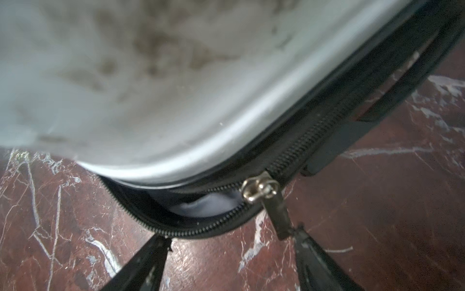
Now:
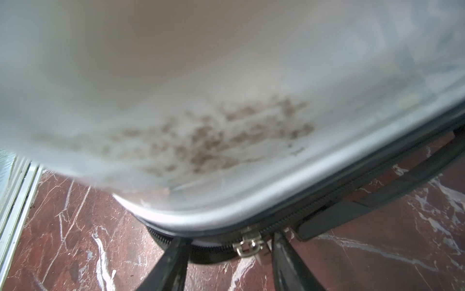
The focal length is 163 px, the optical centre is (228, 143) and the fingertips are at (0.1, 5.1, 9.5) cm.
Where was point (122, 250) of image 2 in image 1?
[129, 241]
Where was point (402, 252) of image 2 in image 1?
[403, 144]
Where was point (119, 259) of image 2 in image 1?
[128, 250]
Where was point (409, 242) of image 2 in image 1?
[408, 134]
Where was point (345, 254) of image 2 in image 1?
[355, 163]
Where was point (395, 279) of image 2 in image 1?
[400, 169]
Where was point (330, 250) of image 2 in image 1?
[341, 165]
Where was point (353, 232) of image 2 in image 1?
[359, 143]
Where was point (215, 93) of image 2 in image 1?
out of view
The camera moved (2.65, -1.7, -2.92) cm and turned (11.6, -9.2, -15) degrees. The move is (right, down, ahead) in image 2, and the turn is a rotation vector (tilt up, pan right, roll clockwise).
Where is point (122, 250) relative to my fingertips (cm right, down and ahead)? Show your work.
In image 1: (129, 241)
Lens distortion: small
Corrected for the turn = (129, 241) rotated by (-11.6, 9.2, 15) degrees = (125, 251)
Shift in x = 125 - 122 = 3 px, too small to triangulate
Depth by eye ≈ 23.5 cm
Right of the camera ≈ -15.3 cm
Down from the camera ≈ 14.4 cm
Offset = (right, down, depth) - fingertips = (-15.3, 14.4, 23.5) - (0.1, 5.1, 9.5) = (-15.4, 9.3, 14.0) cm
If I closed now, would that point be between the fingertips? no
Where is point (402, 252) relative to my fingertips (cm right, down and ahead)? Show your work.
In image 1: (403, 144)
Lens distortion: small
Corrected for the turn = (403, 144) rotated by (-11.6, 9.2, 15) degrees = (472, 245)
Shift in x = 472 - 402 = 70 px
Pixels from centre = 472 - 228 = 244 px
Depth = (focal length · move right - pixels from centre · move ahead) / shift = (163 · 2.65 - 244 · (-2.92)) / 70 = (431.95 - (-712.48)) / 70 = 1144.43 / 70 = 16.3 cm
Right of the camera ≈ 17.4 cm
Down from the camera ≈ 10.1 cm
Offset = (right, down, depth) - fingertips = (17.4, 10.1, 16.3) - (0.1, 5.1, 9.5) = (17.3, 5.0, 6.8) cm
If I closed now, would that point be between the fingertips? no
